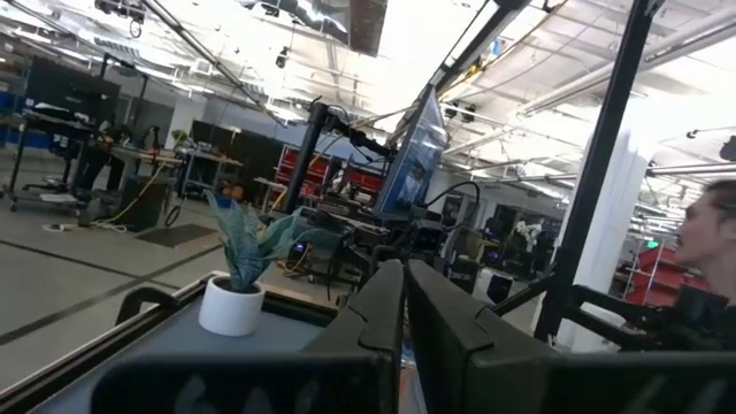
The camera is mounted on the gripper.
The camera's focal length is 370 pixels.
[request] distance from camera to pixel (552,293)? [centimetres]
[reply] Roughly 78.9 cm from the viewpoint.
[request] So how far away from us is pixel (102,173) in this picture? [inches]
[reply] It's 166.8 in away.
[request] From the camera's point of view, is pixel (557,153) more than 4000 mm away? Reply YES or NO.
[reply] YES
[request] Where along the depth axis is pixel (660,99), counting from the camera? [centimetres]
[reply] About 326.5 cm from the camera.
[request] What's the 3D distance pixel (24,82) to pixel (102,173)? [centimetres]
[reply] roughly 112.0 cm
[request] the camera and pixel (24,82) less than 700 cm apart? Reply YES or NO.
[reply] YES
